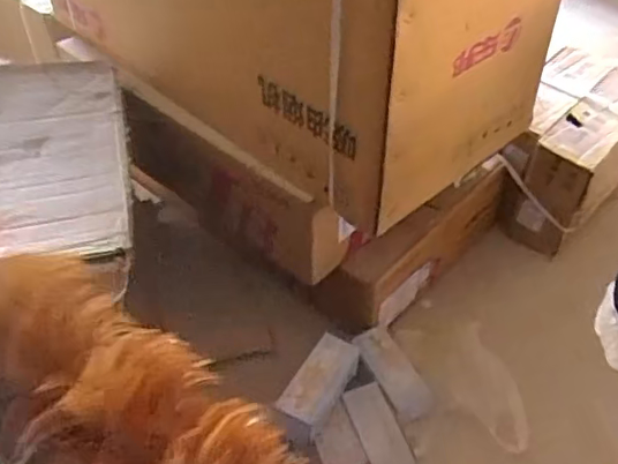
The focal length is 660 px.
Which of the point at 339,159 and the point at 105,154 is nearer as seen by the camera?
the point at 339,159

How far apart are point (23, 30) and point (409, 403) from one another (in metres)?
1.305

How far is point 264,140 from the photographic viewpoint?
1.131 m

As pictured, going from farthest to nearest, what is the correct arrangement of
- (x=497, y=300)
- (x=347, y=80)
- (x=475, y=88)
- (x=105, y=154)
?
(x=497, y=300), (x=105, y=154), (x=475, y=88), (x=347, y=80)

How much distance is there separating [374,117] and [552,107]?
26.61 inches

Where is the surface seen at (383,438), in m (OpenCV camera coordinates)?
(0.137, 0.369, 1.217)

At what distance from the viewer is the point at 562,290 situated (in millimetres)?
1486

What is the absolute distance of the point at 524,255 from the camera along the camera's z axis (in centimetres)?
151.2

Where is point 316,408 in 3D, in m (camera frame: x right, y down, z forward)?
(0.016, 0.302, 1.178)

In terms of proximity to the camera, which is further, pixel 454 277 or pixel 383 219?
pixel 454 277

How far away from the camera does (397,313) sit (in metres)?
1.450

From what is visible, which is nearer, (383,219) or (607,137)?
(383,219)

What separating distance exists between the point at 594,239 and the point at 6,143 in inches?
48.72

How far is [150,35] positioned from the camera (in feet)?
4.439

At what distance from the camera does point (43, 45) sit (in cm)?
168.0

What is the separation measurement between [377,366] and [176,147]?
0.576 metres

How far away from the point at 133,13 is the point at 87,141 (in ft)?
0.948

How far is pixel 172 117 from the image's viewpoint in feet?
4.154

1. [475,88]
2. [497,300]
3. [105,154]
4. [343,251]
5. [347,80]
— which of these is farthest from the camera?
[497,300]

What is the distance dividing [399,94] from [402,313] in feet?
2.273

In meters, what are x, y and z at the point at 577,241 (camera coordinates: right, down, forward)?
(0.636, 0.025, 1.521)

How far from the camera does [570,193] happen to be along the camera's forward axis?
1.394 m

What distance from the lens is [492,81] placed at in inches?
40.58
